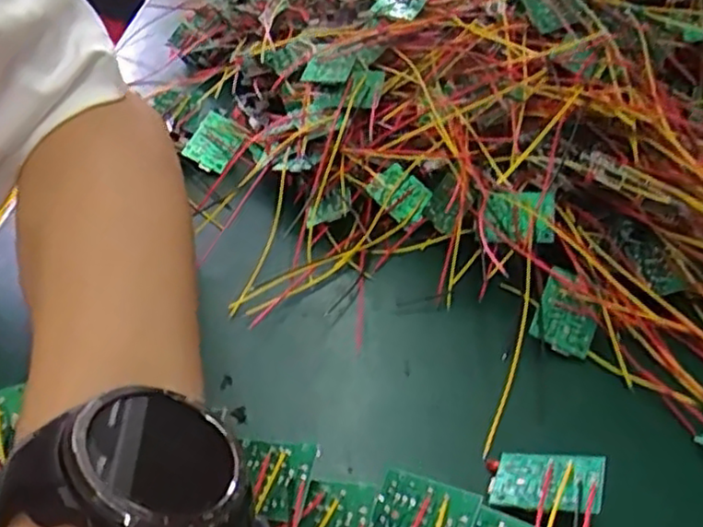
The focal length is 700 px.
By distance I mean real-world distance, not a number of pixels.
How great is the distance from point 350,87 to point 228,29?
0.182 m

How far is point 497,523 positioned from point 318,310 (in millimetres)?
131

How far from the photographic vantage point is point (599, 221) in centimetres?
34.2

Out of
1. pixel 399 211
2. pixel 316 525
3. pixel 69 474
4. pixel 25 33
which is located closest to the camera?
pixel 69 474

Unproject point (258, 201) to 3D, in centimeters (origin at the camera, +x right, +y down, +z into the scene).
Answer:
(-5.0, -3.3, 37.5)

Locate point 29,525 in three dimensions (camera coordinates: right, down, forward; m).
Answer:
(-0.073, 0.060, 0.158)

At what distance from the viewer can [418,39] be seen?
1.279 feet

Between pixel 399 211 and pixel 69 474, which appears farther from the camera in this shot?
pixel 399 211

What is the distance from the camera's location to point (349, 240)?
1.145 ft

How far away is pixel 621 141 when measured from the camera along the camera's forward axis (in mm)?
366

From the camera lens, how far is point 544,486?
0.237 meters

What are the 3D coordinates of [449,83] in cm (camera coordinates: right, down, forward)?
(5.3, -9.7, 37.8)

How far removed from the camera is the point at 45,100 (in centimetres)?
27.2

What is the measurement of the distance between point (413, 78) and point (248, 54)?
0.409 feet

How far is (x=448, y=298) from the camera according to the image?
32.3 cm

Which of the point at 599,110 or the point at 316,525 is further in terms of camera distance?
the point at 599,110

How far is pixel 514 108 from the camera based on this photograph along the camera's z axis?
0.350 meters

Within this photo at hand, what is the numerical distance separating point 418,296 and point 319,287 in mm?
47

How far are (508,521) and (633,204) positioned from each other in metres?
0.179

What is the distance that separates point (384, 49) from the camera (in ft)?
1.305

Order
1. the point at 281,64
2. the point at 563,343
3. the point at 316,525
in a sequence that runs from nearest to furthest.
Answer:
the point at 316,525 → the point at 563,343 → the point at 281,64

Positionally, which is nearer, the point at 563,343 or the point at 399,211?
the point at 563,343

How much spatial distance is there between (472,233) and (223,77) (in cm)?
20.5
